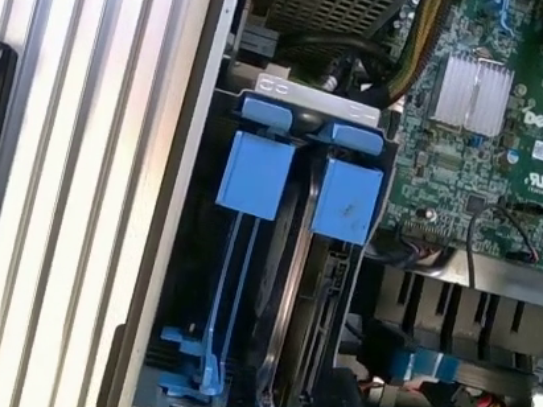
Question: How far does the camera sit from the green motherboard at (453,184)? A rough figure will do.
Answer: 33 centimetres

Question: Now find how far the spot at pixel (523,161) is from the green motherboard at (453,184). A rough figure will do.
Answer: 5 centimetres

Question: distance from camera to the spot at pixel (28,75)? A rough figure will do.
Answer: 32 centimetres

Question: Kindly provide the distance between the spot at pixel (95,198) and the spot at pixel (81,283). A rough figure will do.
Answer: 5 centimetres

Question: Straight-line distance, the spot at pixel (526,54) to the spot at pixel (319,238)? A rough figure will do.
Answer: 24 centimetres

